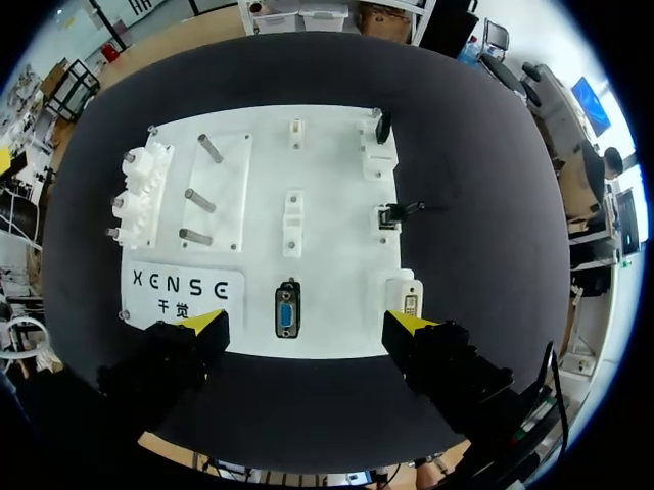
The camera depth at the surface at (214, 299) is 0.172 metres.
The camera depth at the surface at (425, 178) is 0.204 metres.
The camera depth at the surface at (268, 284) is 0.178 metres.
The camera depth at the surface at (203, 81) is 0.225 metres.
The camera depth at the surface at (203, 160) is 0.189 metres.
